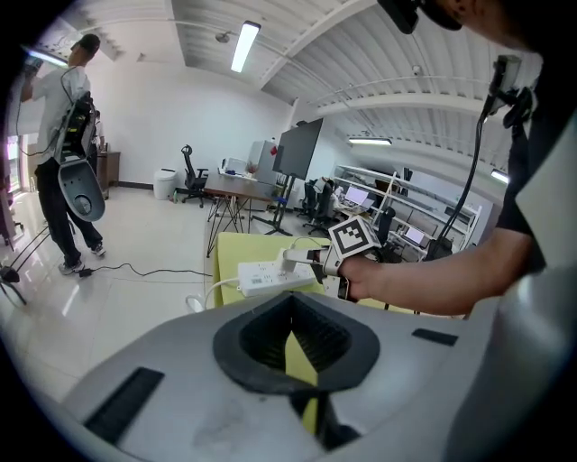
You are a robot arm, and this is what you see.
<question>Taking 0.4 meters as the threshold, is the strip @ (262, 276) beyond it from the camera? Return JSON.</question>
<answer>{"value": false}</answer>
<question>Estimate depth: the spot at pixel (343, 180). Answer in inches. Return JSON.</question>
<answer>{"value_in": 158.4}</answer>
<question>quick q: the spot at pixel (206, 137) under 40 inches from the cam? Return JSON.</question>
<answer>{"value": false}</answer>
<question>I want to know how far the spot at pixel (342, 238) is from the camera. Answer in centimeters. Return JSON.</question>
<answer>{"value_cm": 23.6}</answer>
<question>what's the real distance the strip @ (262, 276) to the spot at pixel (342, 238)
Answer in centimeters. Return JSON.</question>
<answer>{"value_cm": 20.9}</answer>
